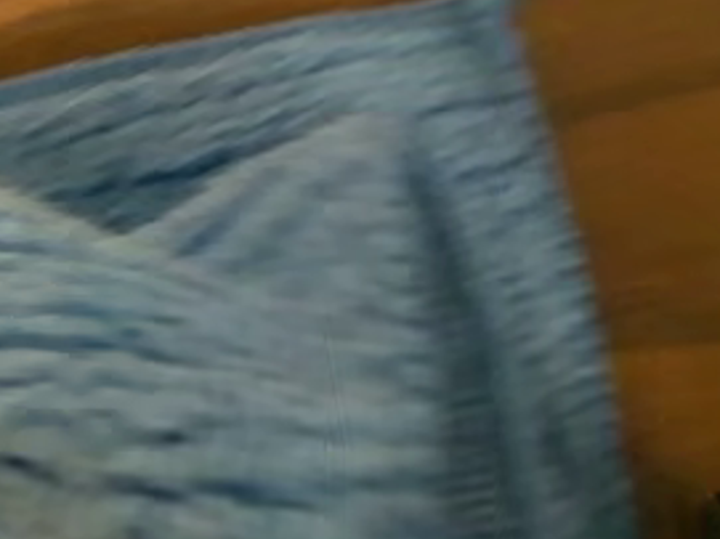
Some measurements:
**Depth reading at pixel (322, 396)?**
approx. 10.3 centimeters

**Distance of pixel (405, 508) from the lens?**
approx. 10.2 centimeters

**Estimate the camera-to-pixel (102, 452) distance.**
approx. 10.6 centimeters

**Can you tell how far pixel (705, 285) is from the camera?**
approx. 10.0 centimeters

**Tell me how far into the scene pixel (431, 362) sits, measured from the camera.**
approx. 10.2 centimeters

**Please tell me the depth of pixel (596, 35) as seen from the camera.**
approx. 10.2 centimeters

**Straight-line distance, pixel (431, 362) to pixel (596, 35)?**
approx. 4.3 centimeters

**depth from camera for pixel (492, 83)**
approx. 10.4 centimeters

